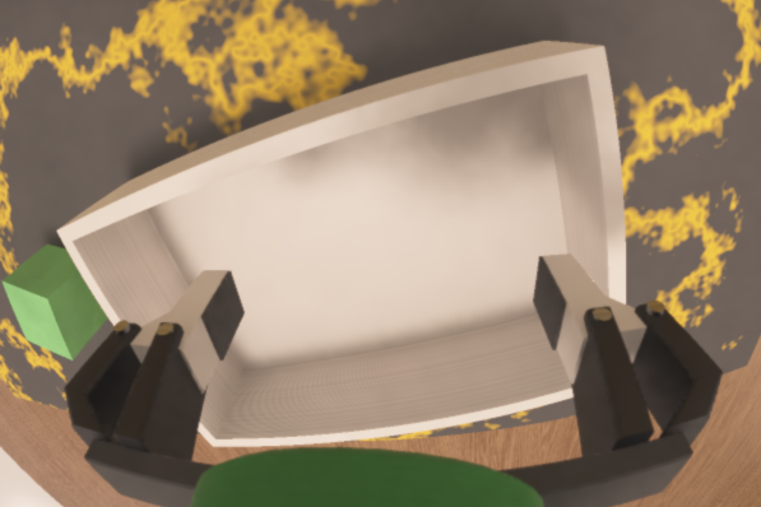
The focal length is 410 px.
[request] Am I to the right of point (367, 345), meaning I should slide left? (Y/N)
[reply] Y
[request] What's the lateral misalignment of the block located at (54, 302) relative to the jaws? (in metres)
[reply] left: 0.198 metres
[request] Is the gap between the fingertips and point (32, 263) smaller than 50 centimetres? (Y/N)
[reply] Y
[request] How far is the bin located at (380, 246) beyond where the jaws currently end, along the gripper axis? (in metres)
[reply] about 0.076 metres
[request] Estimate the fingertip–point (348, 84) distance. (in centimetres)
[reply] about 9.5 centimetres
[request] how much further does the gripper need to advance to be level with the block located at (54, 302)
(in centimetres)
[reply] about 3.8 centimetres
